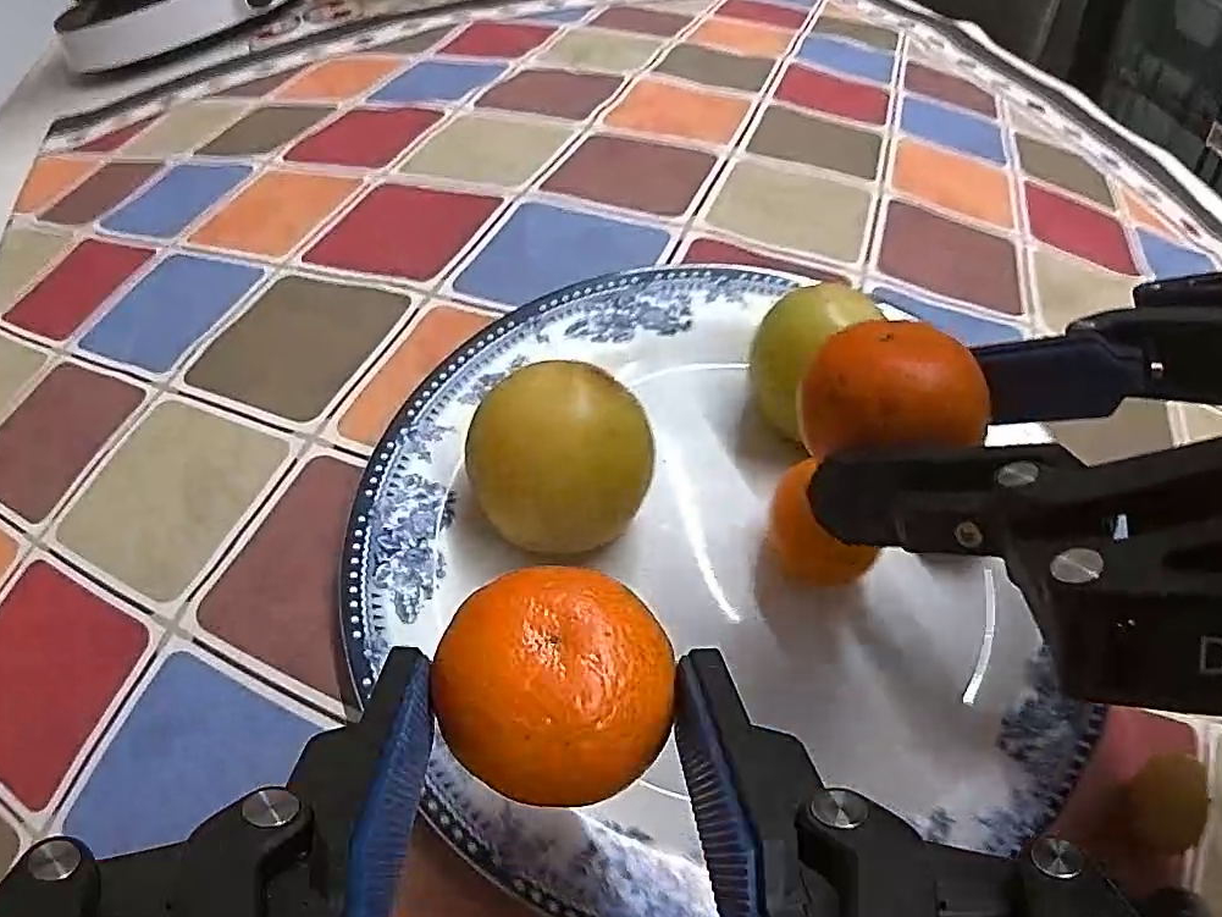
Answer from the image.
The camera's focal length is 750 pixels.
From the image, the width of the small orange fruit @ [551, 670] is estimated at 36 mm.
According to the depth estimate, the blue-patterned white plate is 172 mm from the camera.
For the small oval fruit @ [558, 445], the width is 46 mm.
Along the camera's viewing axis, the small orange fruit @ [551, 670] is 102 mm out.
